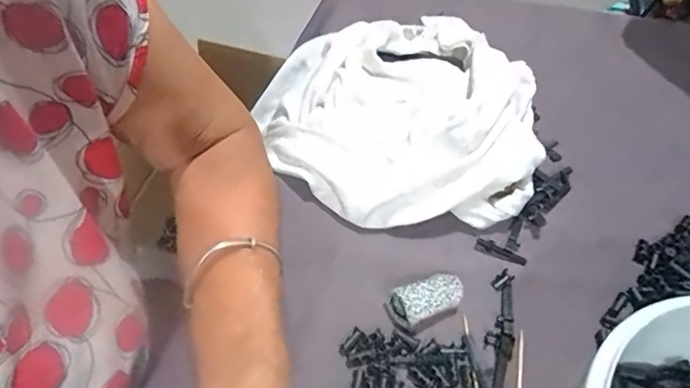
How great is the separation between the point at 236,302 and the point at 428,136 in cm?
18.0

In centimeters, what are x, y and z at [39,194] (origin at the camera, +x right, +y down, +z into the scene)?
(-13.9, 0.0, 23.6)

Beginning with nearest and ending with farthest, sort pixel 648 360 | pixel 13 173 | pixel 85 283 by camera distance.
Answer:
pixel 13 173 → pixel 85 283 → pixel 648 360

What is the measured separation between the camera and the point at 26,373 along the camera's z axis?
24.1cm

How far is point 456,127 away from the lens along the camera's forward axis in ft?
1.122

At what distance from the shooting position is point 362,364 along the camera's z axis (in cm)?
29.4

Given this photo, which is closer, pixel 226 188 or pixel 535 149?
pixel 226 188

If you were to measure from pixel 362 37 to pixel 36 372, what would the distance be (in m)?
0.325

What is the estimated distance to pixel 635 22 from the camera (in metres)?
0.530

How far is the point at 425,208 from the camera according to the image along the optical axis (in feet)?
1.155

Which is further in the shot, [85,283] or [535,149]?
[535,149]

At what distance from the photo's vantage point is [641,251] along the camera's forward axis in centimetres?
34.8

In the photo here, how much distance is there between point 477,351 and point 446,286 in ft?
0.142

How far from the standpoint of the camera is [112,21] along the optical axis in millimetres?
243

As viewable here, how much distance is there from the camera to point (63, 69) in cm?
23.6

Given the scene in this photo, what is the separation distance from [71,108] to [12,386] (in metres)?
0.133

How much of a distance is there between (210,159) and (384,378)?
0.553 feet

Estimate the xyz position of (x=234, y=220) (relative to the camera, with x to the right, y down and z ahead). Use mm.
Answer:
(-64, 16, 297)

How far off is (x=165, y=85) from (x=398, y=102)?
0.580 feet

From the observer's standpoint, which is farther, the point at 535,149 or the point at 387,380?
the point at 535,149

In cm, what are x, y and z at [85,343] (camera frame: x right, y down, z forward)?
(-13.7, 7.9, 27.0)

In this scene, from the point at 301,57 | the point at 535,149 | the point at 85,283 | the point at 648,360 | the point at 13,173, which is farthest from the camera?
the point at 301,57

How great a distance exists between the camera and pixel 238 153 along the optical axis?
330 mm
